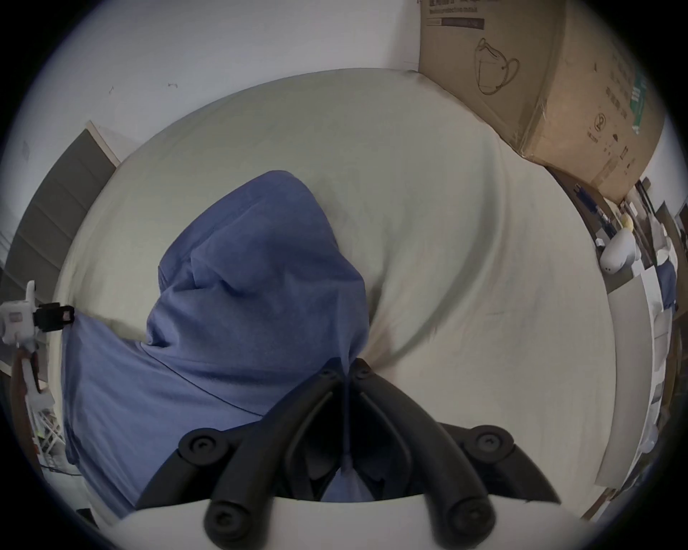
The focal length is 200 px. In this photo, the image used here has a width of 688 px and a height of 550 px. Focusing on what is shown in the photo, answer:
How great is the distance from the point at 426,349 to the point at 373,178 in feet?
0.47

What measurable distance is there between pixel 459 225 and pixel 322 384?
0.477ft

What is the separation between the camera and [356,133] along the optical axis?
0.679 feet

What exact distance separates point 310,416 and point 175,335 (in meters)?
0.13

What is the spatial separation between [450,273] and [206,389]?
0.616 feet

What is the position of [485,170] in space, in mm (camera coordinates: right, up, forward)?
(154, 115, 169)

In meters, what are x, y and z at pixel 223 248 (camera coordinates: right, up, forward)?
(-0.092, 0.021, 0.138)

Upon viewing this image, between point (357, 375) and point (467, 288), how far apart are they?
0.292 feet

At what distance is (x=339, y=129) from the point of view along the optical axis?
21.4 cm

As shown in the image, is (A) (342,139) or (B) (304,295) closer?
(B) (304,295)

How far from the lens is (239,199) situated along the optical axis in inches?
5.75

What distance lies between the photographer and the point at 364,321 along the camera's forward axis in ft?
0.38

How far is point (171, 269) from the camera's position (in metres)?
0.14

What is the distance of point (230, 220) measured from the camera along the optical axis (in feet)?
0.47

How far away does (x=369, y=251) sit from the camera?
0.14 m

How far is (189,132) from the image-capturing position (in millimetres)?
324

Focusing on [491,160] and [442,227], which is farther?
[491,160]

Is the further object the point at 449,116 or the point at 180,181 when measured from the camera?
the point at 449,116

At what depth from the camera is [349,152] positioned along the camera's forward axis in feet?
0.62

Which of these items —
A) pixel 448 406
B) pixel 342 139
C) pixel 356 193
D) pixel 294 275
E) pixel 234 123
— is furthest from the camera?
pixel 234 123

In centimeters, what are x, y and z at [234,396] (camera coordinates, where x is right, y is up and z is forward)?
(-7.3, -8.1, 10.7)

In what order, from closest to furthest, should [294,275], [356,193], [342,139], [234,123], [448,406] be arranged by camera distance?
[448,406]
[294,275]
[356,193]
[342,139]
[234,123]

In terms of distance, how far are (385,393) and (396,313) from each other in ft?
0.18
